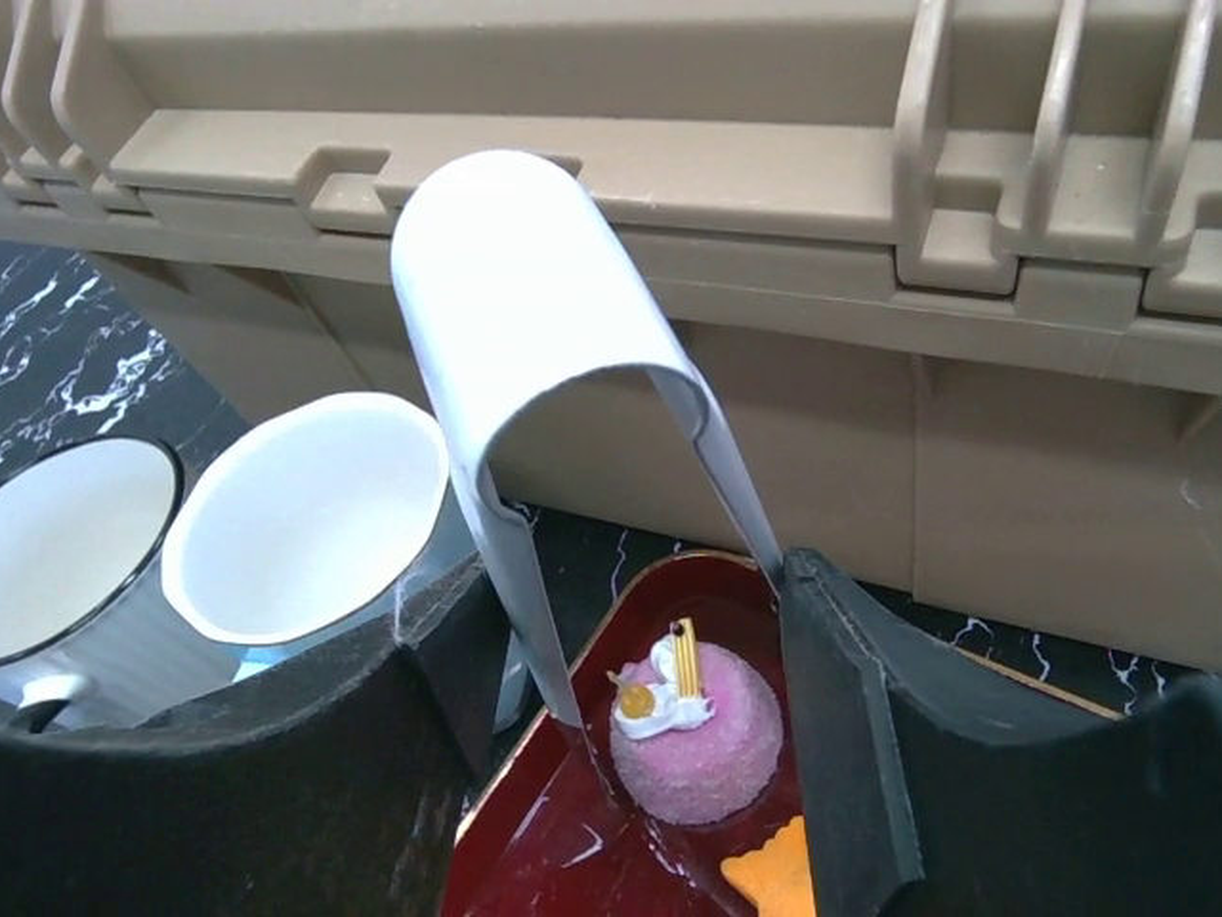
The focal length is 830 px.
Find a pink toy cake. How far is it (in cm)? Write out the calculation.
Pixel: (697, 768)
Endpoints: (640, 663), (749, 805)
Size in the image = √((749 - 640)² + (805 - 663)²) = 179 px
Physical size ≈ 5.4 cm
Distance from the camera = focal length × physical size / size in the image = 830 × 5.4 / 179 = 25.0 cm
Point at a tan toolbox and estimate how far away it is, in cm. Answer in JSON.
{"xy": [1062, 243], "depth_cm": 12.6}
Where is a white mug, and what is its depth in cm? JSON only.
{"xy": [39, 616], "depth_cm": 24.2}
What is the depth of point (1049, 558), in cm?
23.2
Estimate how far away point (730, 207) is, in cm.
14.7
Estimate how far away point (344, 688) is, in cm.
8.2
